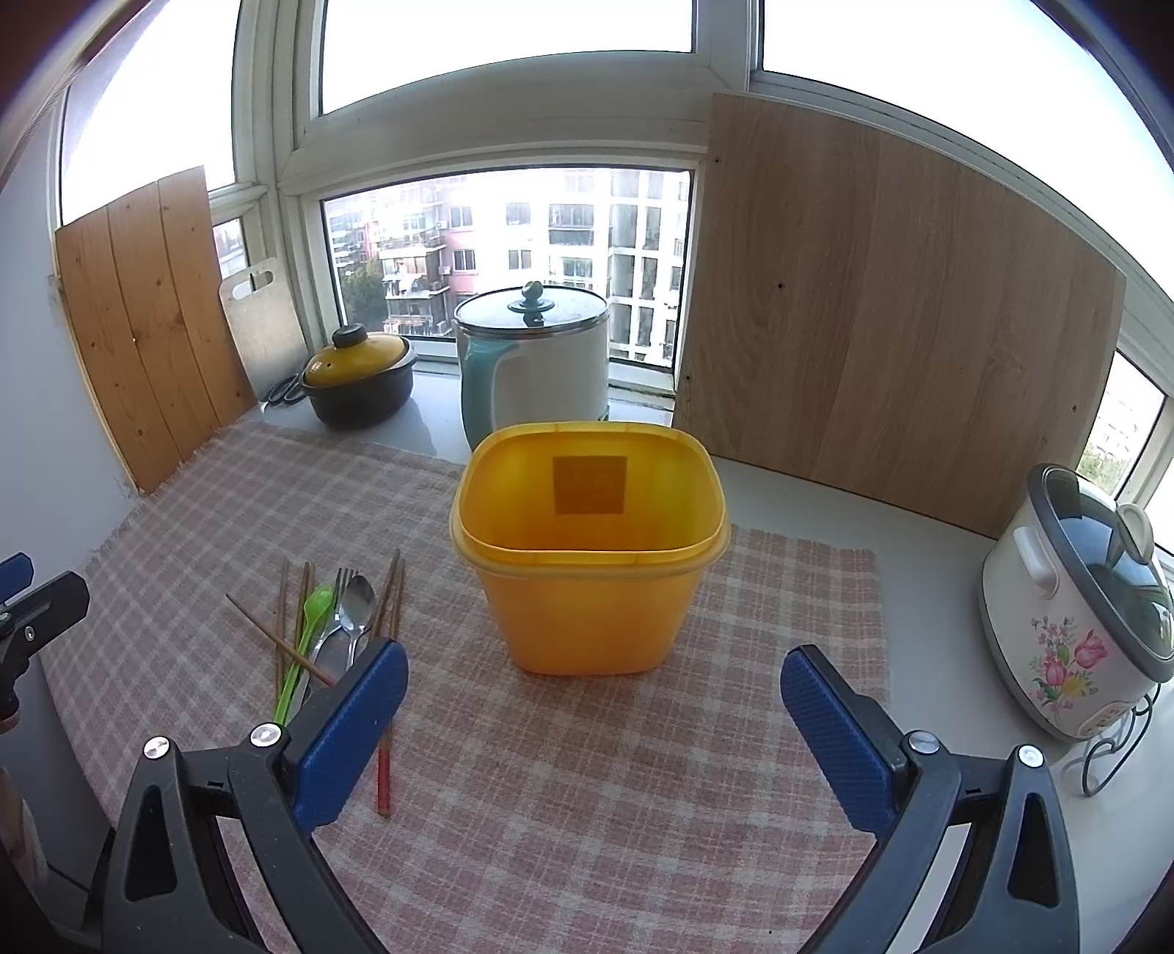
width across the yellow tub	13.3 cm
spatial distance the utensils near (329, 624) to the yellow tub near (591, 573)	25.7 cm
